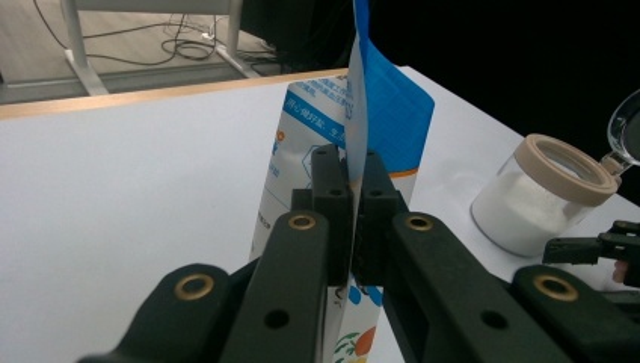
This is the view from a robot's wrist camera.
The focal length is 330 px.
[INFO] the spot at x=565, y=82 depth (millimetres): 807
[INFO] farther one between the spot at x=325, y=18 and the spot at x=41, y=242: spot at x=325, y=18
[INFO] depth at the spot at x=322, y=176 (millimetres): 96
[INFO] depth to the spot at x=189, y=34 (millimetres): 2071
[INFO] depth reading for the spot at x=563, y=209 (millimetres): 276
[INFO] camera range to the spot at x=33, y=176 (millimetres): 233
